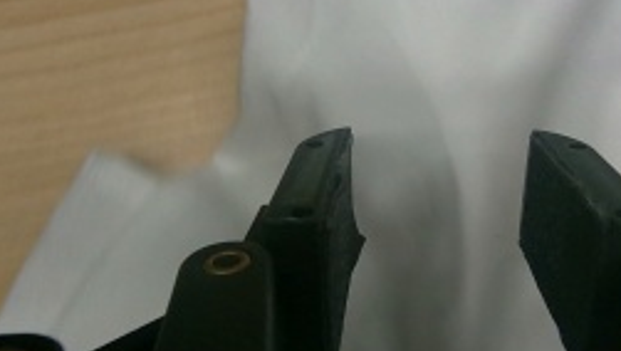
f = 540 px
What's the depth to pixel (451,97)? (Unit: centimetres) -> I'd estimate 15.1 centimetres.
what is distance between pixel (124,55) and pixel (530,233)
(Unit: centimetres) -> Close to 12.8 centimetres.
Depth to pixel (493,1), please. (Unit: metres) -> Close to 0.160 metres.
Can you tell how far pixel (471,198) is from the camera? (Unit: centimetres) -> About 13.9 centimetres.
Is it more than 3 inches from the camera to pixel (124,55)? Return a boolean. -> true
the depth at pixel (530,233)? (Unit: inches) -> The camera is 3.8 inches from pixel (530,233).
